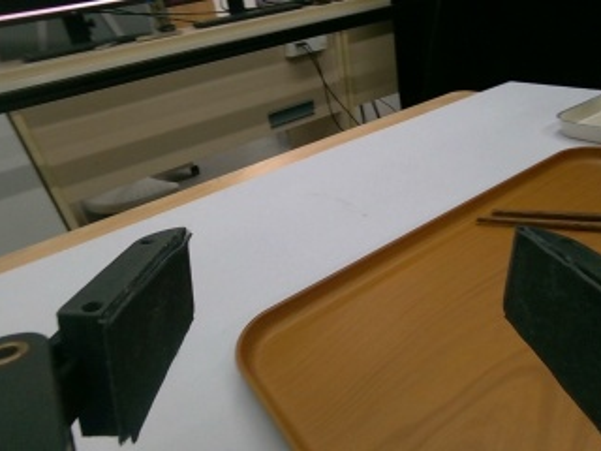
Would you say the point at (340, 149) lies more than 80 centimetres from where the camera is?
No.
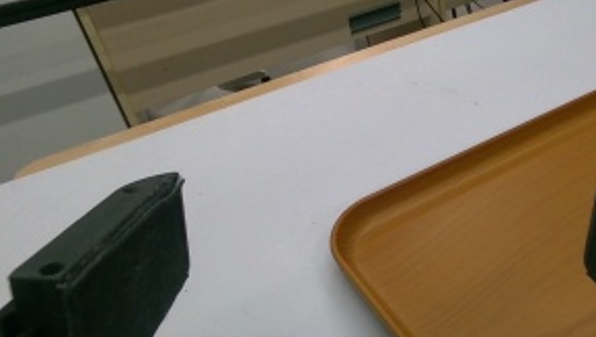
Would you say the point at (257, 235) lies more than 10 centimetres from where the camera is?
Yes.
